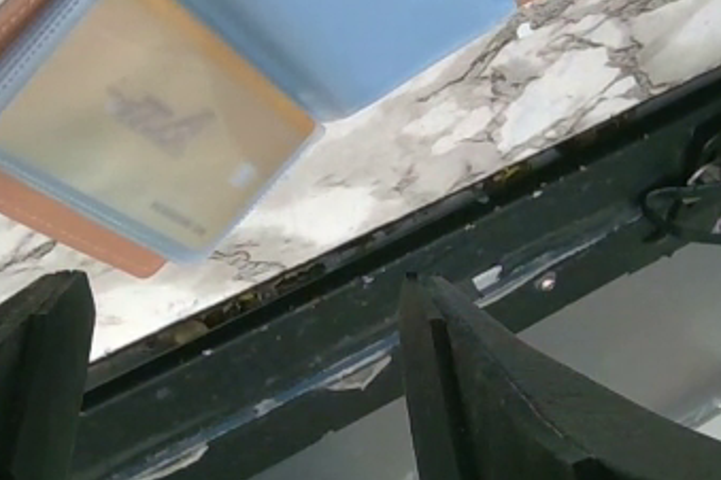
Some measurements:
What's the actual width across the thin credit card located at (120, 109)?
Options: 59 millimetres | 96 millimetres | 158 millimetres | 36 millimetres
59 millimetres
